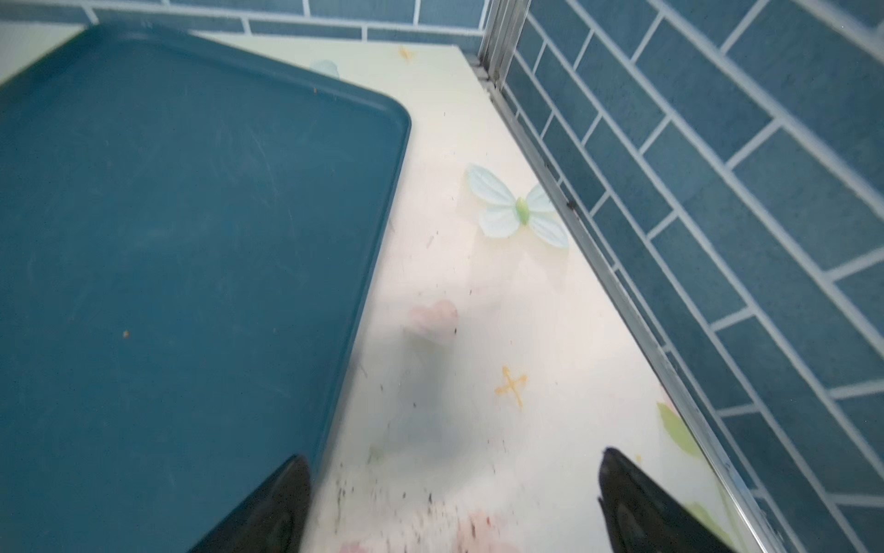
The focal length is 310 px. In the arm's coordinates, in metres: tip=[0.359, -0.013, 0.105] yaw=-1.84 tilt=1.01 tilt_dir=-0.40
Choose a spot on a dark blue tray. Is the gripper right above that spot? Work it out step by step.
Dark blue tray: at (167, 240)
Where the gripper would land: (412, 477)
Error right in the picture ≈ -0.163 m
Error up in the picture ≈ 0.122 m
Picture right, in the arm's axes = (cos(yaw), sin(yaw)) = (cos(-1.84), sin(-1.84)) = (-0.266, -0.964)
Picture up, in the arm's axes = (-sin(yaw), cos(yaw)) = (0.964, -0.266)
Move = error right × picture right + error up × picture up = -0.163 × (-0.266, -0.964) + 0.122 × (0.964, -0.266) = (0.161, 0.125) m
New position = tip + move = (0.359, -0.013) + (0.161, 0.125) = (0.520, 0.112) m
Length of the move = √(0.161² + 0.125²) = 0.204 m
Lined up (within 0.02 m)? 0.204 ≥ 0.02, so no
